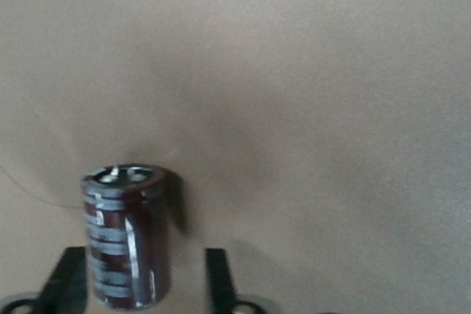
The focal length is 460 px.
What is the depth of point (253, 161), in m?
0.16
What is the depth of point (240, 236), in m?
0.17
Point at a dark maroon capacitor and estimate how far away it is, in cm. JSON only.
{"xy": [127, 235], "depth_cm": 14.1}
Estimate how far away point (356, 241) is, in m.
0.16
